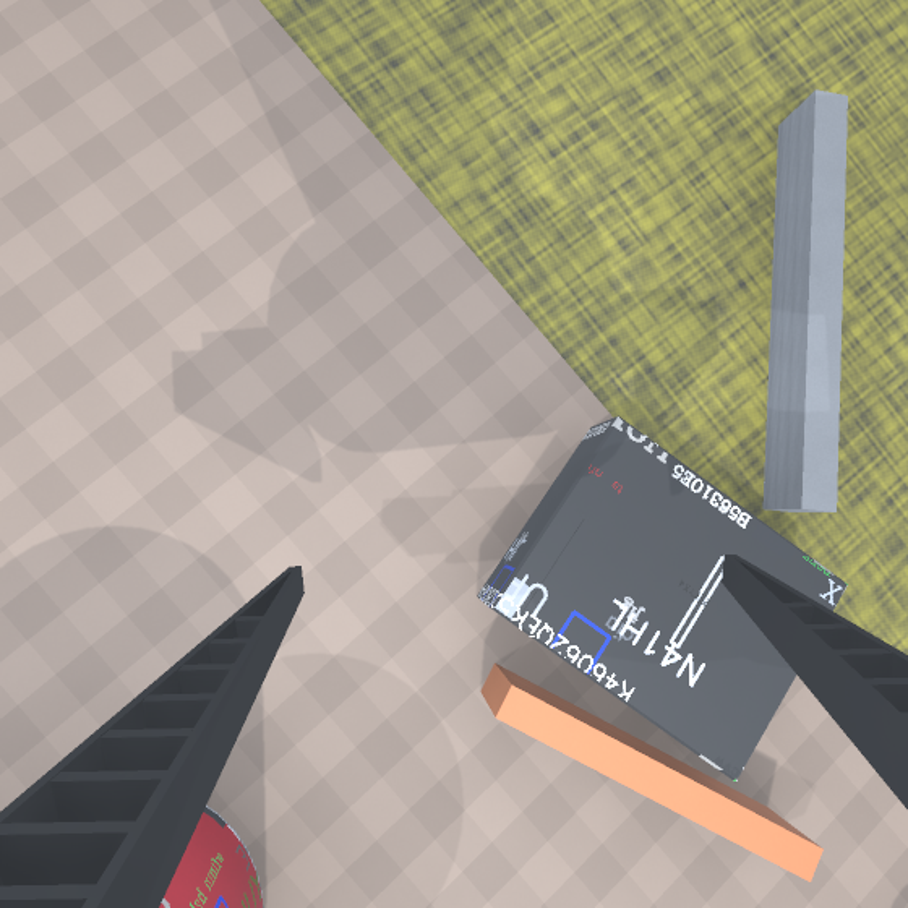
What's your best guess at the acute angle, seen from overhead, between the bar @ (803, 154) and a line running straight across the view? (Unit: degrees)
about 84 degrees
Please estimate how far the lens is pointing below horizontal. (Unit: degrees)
about 81 degrees
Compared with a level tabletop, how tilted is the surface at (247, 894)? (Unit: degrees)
about 90 degrees
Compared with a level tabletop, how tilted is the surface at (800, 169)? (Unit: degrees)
about 90 degrees
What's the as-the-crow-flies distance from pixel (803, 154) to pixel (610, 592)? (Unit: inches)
about 6.3 inches
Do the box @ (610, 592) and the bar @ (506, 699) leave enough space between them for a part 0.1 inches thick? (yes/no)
yes
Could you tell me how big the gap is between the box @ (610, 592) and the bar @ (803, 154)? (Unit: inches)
about 0.5 inches
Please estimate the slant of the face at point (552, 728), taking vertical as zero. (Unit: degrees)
about 90 degrees
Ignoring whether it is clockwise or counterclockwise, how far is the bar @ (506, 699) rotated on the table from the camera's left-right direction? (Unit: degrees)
about 28 degrees
